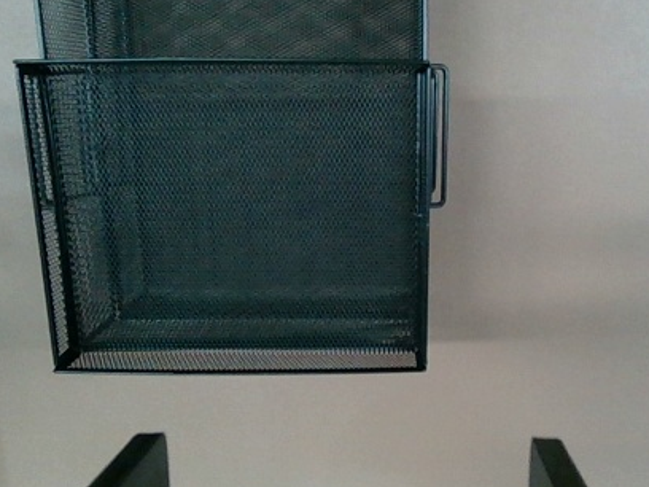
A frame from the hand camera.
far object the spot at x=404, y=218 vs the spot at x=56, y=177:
The spot at x=404, y=218
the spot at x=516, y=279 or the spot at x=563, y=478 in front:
The spot at x=563, y=478
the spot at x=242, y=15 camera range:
50.8 centimetres
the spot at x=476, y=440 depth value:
57.9 centimetres
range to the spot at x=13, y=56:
53.6 centimetres
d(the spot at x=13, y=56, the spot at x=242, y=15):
19.5 centimetres
